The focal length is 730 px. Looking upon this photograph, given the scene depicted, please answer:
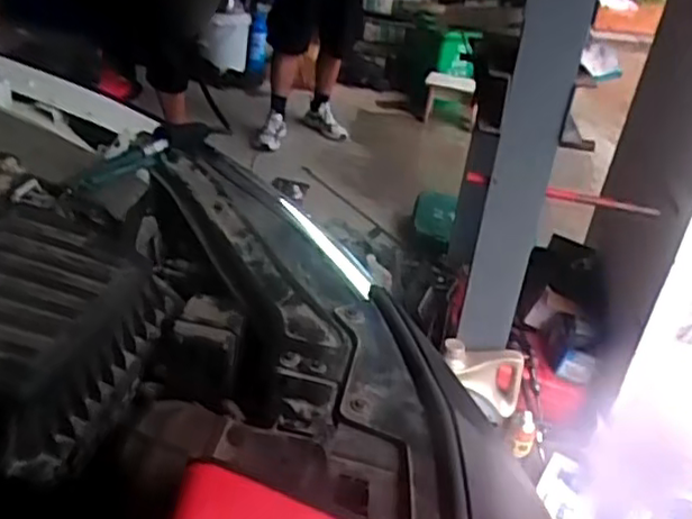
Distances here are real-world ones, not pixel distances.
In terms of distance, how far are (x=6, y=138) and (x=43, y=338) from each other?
44.6 cm

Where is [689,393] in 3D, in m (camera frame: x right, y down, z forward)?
(0.807, 0.316, 1.726)

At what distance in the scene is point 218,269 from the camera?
0.97 meters

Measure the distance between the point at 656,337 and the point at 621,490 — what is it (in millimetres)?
357

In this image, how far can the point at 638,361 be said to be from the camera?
1.70 m

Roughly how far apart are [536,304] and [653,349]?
1.195 ft

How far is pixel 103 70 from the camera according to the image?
266.5 cm

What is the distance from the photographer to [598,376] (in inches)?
74.03

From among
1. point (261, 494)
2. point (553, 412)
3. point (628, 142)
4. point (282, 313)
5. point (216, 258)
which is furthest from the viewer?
point (628, 142)

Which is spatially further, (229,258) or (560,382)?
(560,382)

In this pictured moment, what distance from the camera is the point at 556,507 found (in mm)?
1586

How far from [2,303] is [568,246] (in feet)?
5.77

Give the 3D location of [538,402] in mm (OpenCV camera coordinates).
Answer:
(481, 357, 1832)

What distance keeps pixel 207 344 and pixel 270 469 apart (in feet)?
0.61

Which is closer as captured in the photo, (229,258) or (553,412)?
(229,258)

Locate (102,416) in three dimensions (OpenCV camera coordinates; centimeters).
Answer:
(-23.4, 15.1, 70.6)

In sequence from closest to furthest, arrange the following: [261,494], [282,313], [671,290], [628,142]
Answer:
[261,494], [282,313], [671,290], [628,142]

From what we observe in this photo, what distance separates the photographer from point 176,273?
3.320 ft

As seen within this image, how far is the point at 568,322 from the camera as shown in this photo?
1.92 m

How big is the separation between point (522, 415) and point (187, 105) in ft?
5.79

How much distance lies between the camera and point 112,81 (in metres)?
2.77

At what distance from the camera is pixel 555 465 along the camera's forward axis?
168.6 centimetres

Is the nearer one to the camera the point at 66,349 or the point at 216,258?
the point at 66,349
